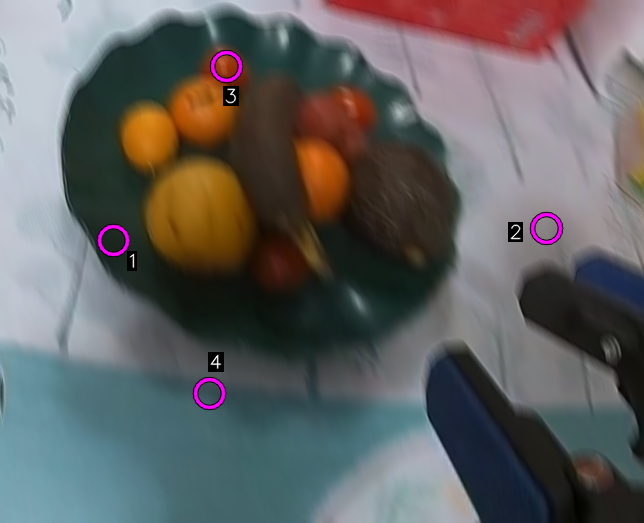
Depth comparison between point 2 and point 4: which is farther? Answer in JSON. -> {"result": "point 2"}
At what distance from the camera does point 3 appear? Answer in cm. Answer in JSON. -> {"result_cm": 32.2}
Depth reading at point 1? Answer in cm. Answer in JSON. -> {"result_cm": 25.1}
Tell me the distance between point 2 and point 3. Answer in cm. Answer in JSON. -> {"result_cm": 26.4}
